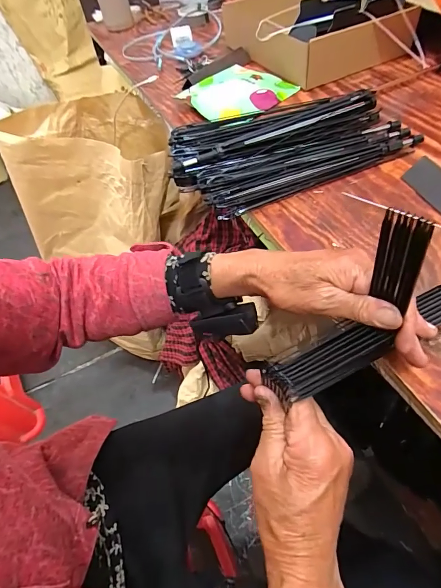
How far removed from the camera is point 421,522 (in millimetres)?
862

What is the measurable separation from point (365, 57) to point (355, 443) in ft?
3.045

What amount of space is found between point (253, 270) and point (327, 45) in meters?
0.621

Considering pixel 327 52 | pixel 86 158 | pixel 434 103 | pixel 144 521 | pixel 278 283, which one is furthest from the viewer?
pixel 86 158

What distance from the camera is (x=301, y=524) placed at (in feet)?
0.734

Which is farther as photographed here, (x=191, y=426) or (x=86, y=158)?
(x=86, y=158)

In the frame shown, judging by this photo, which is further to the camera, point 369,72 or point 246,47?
point 246,47

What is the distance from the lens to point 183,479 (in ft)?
1.578

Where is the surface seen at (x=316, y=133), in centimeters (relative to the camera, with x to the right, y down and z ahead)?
(14.5, -24.0, 51.6)

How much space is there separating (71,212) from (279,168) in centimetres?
59.0

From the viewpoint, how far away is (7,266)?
1.015 ft

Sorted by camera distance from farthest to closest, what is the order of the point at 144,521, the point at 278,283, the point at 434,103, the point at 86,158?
the point at 86,158 → the point at 434,103 → the point at 144,521 → the point at 278,283

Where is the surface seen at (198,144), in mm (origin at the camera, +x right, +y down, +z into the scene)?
(-31, -223, 524)

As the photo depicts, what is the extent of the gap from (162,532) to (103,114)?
2.941 ft

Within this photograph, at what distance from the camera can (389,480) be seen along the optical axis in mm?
911

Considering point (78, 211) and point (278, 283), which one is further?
point (78, 211)

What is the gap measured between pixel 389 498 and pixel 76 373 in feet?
3.428

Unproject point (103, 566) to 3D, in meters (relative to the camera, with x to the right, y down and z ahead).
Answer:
(-0.112, 0.261, 0.349)

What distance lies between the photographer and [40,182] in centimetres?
81.7

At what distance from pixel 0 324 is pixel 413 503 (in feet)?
3.355

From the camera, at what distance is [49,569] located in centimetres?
25.6

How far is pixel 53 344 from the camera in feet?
1.141

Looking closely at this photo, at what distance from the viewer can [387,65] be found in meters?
0.707
